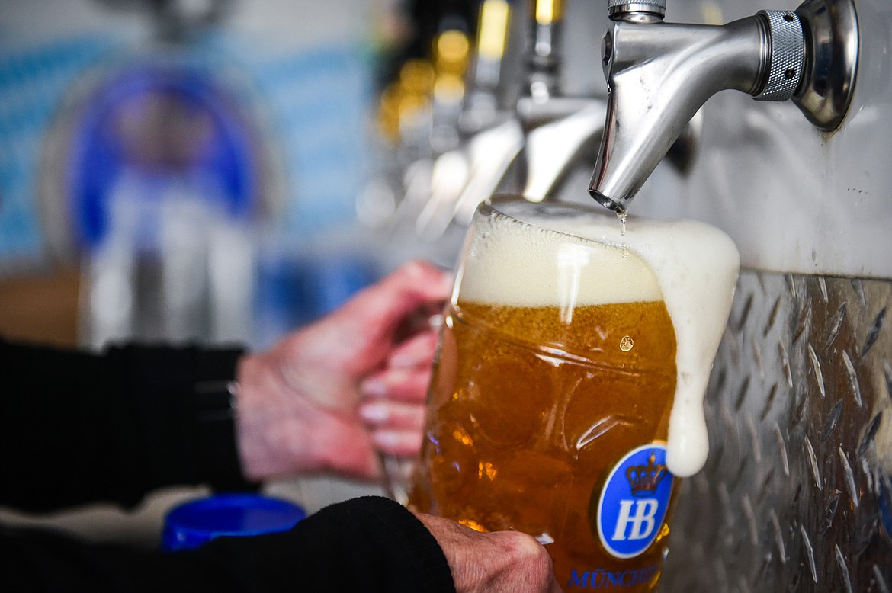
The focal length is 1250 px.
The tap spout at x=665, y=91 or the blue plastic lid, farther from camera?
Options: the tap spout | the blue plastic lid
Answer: the blue plastic lid
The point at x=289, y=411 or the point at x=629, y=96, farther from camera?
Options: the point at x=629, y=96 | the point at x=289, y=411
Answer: the point at x=289, y=411
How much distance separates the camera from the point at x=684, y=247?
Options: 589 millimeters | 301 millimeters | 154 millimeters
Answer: 589 millimeters
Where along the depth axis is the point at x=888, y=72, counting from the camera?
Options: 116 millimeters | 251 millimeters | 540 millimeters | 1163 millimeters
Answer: 540 millimeters
